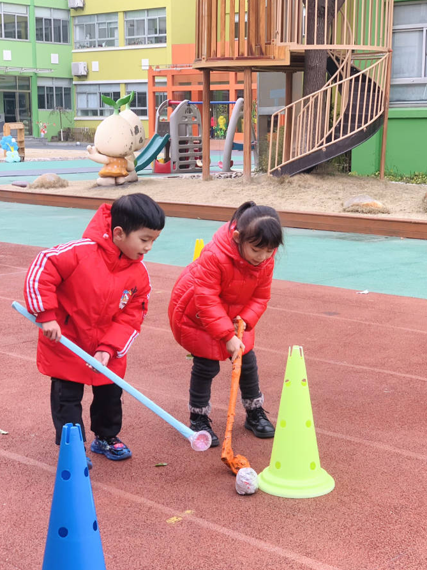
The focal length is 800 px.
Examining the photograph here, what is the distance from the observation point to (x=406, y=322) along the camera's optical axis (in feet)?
20.7

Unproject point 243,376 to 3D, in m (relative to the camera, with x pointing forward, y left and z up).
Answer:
(4.04, -0.15, -0.47)

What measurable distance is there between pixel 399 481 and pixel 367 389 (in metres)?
1.30

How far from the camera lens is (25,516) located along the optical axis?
3129 millimetres

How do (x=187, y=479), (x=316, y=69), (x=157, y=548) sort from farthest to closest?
(x=316, y=69)
(x=187, y=479)
(x=157, y=548)

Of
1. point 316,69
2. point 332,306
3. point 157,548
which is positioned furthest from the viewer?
point 316,69

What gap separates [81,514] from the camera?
2388 millimetres

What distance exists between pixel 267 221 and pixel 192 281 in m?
0.58

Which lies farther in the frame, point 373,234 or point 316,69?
point 316,69

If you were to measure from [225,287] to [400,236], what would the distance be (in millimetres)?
7654

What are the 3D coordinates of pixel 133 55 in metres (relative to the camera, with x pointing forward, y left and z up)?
(47.64, 4.78, 13.73)

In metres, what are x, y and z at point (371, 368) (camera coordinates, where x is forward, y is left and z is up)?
(5.15, -1.03, -0.54)

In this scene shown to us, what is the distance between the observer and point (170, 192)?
1483 cm

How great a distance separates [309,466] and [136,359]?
2.13m

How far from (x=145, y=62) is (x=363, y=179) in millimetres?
34973

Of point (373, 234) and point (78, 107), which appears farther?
point (78, 107)

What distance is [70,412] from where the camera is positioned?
3536 millimetres

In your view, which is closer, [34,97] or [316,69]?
[316,69]

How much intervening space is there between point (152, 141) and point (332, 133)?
8194mm

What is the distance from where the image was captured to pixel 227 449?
352 centimetres

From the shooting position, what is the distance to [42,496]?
3324mm

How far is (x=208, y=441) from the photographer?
342 cm

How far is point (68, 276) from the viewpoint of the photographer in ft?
11.2
